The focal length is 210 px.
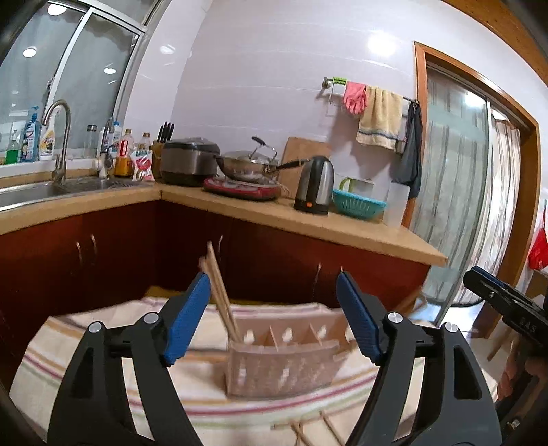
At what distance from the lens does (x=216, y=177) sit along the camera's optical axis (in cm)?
94.0

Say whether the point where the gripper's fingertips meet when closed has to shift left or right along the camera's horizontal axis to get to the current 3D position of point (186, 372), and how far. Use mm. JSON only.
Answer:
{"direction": "left", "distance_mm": 147}

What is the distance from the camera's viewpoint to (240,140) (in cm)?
124.8

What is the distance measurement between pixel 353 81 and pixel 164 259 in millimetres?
1412

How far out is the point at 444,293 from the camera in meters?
1.233

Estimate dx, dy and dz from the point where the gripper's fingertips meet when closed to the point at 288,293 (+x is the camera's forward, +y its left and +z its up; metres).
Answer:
(0.587, -0.050, -0.219)

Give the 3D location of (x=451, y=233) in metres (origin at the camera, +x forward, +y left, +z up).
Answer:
(1.180, -1.331, -0.091)

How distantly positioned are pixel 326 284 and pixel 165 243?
26.95 inches

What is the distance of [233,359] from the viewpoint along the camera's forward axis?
0.203 metres

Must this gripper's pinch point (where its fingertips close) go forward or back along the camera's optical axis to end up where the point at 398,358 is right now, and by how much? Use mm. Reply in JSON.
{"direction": "back", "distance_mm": 79}

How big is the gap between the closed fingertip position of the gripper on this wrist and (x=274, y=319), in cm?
16.6

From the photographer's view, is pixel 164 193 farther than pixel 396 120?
No

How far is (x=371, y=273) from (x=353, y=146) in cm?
76.1

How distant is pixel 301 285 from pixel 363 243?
25.3cm

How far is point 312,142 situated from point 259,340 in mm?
1081

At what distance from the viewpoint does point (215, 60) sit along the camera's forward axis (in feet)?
3.888

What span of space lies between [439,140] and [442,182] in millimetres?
311

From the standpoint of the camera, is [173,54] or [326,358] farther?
[173,54]

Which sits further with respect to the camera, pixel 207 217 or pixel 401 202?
pixel 401 202

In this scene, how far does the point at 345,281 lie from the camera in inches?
4.07

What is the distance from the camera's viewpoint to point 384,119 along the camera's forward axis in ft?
3.005

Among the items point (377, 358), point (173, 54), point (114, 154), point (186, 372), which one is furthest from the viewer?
point (173, 54)

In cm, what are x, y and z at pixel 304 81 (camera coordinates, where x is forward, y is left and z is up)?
(107.9, -18.4, 85.6)

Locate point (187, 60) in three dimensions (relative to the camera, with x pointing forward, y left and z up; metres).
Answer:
(1.235, 0.709, 1.305)

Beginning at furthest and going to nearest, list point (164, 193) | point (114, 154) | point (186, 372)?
point (114, 154), point (164, 193), point (186, 372)

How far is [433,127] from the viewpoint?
1.101m

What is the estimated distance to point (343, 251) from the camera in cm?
64.4
